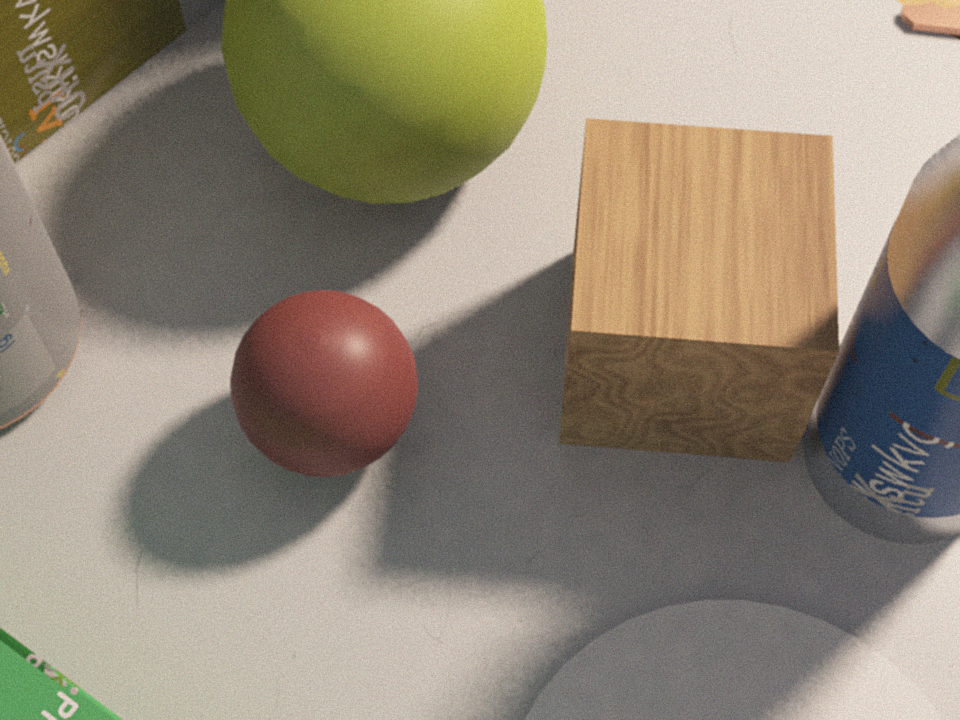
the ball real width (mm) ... 39
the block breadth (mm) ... 52
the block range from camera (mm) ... 287
